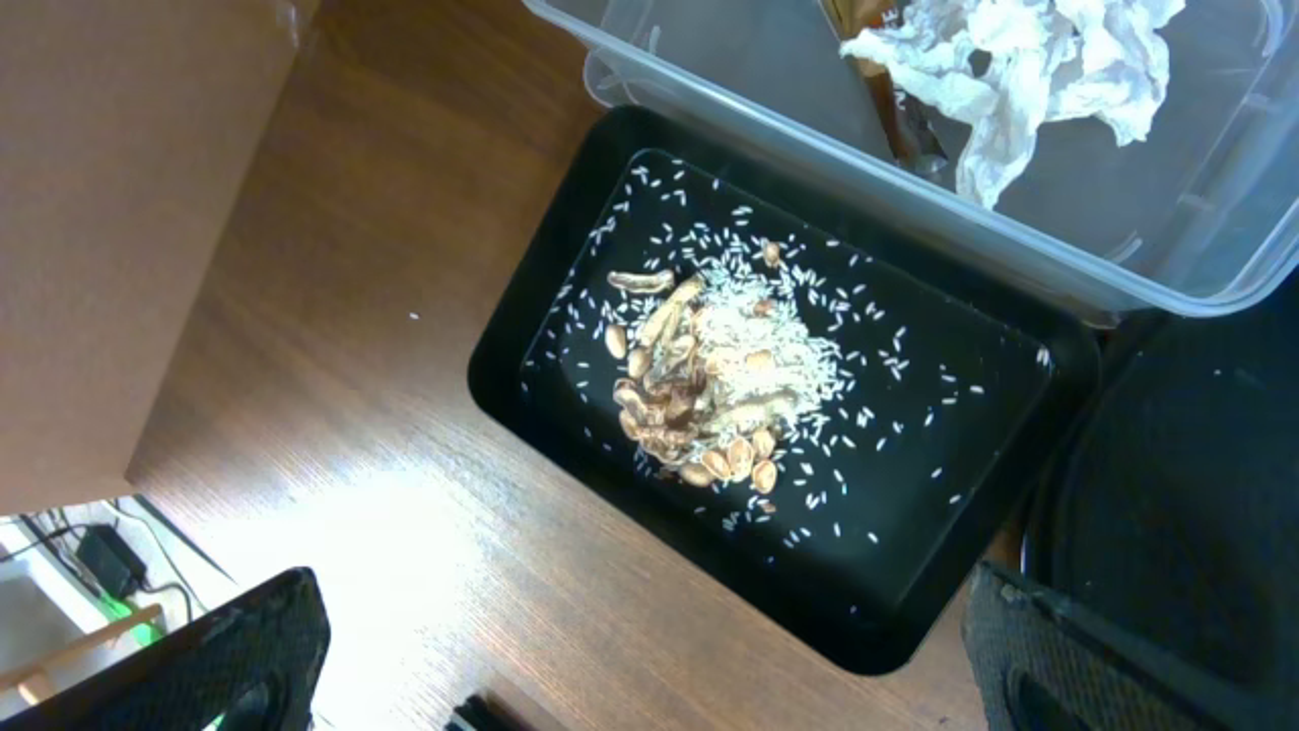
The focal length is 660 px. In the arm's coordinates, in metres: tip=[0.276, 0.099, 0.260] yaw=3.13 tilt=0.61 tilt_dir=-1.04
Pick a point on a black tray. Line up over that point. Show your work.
Black tray: at (855, 589)
Going straight down, the gripper lands at: (820, 459)
Offset right in the image ≈ 0.017 m
Offset up in the image ≈ -0.067 m
Image right, in the arm's axes = (cos(yaw), sin(yaw)) = (cos(3.13), sin(3.13)) = (-1.000, 0.012)
Image up, in the arm's axes = (-sin(yaw), cos(yaw)) = (-0.012, -1.000)
Move = offset right × image right + offset up × image up = 0.017 × (-1.000, 0.012) + (-0.067) × (-0.012, -1.000) = (-0.016, 0.067) m
Target = tip + move = (0.276, 0.099) + (-0.016, 0.067) = (0.260, 0.166) m
Length of the move = √((-0.016)² + 0.067²) = 0.069 m
Lined up before the move (within 0.02 m)? 0.069 ≥ 0.02, so no
